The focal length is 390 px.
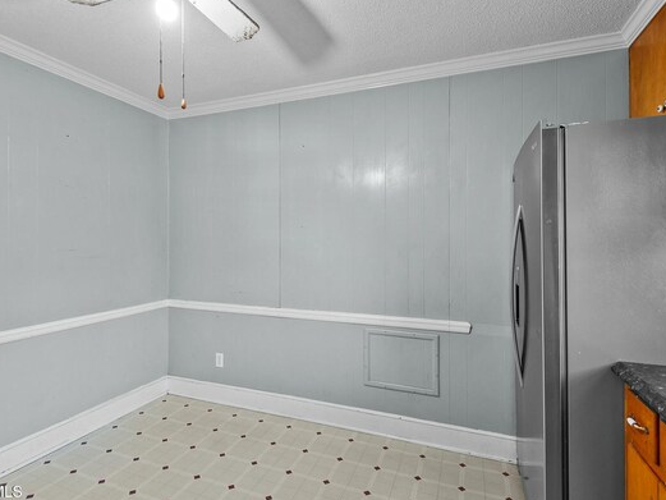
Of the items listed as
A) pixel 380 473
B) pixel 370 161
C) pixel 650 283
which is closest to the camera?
pixel 650 283

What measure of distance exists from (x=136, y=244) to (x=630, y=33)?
141 inches

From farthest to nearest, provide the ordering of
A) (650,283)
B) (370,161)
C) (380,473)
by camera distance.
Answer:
1. (370,161)
2. (380,473)
3. (650,283)

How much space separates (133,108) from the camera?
3091mm

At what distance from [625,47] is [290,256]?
8.12 ft

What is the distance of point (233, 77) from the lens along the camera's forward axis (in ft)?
8.97

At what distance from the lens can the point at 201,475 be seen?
229 centimetres

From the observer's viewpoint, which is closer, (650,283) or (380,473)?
(650,283)

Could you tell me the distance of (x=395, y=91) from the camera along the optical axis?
2.74 meters

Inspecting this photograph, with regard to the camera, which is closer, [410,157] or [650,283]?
[650,283]

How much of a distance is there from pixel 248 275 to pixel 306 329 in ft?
2.17

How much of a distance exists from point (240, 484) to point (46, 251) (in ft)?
6.31

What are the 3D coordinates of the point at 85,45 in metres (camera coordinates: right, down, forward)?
(-1.51, -1.25, 2.26)

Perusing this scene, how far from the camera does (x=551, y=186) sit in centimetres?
149

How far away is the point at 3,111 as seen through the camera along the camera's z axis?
2.21 metres

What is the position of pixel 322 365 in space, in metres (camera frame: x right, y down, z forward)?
(-0.08, 0.89, 2.99)

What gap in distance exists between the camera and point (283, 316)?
3.08 meters

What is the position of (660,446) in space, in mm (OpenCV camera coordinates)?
(988, 595, 1228)

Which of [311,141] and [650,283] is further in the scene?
[311,141]

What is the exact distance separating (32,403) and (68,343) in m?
0.41

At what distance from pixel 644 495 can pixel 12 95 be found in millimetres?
3563

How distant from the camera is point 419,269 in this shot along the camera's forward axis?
2707 mm

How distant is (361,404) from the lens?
288 cm
